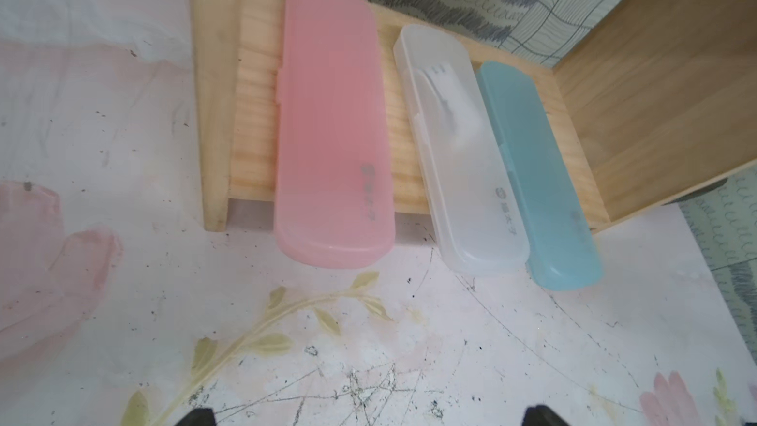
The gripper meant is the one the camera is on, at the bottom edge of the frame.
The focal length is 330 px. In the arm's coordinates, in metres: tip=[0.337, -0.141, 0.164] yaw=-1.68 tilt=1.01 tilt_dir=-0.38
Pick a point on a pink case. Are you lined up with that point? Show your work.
Pink case: pixel (334, 201)
Spot straight below the gripper: (287, 425)
Offset right in the image ≈ 0.003 m
Offset up in the image ≈ 0.112 m
Image right, in the arm's axes = (cos(yaw), sin(yaw)) = (cos(-1.68), sin(-1.68)) = (-0.109, -0.994)
Image up, in the arm's axes = (-sin(yaw), cos(yaw)) = (0.994, -0.109)
Move = offset right * image right + offset up * image up = 0.003 * (-0.109, -0.994) + 0.112 * (0.994, -0.109) = (0.111, -0.015) m
New position = tip + move = (0.337, -0.141) + (0.111, -0.015) = (0.448, -0.156) m
Length of the move = sqrt(0.111^2 + (-0.015)^2) = 0.112 m
Lined up (within 0.02 m)? 0.112 >= 0.02, so no
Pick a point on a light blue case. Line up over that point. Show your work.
Light blue case: pixel (564, 262)
Spot straight below the gripper: (287, 425)
Offset right in the image ≈ 0.198 m
Offset up in the image ≈ 0.108 m
Image right, in the arm's axes = (cos(yaw), sin(yaw)) = (cos(-1.68), sin(-1.68)) = (-0.109, -0.994)
Image up, in the arm's axes = (-sin(yaw), cos(yaw)) = (0.994, -0.109)
Move = offset right * image right + offset up * image up = 0.198 * (-0.109, -0.994) + 0.108 * (0.994, -0.109) = (0.086, -0.209) m
New position = tip + move = (0.337, -0.141) + (0.086, -0.209) = (0.423, -0.350) m
Length of the move = sqrt(0.086^2 + (-0.209)^2) = 0.226 m
Lined up before moving (within 0.02 m)? 0.226 >= 0.02, so no
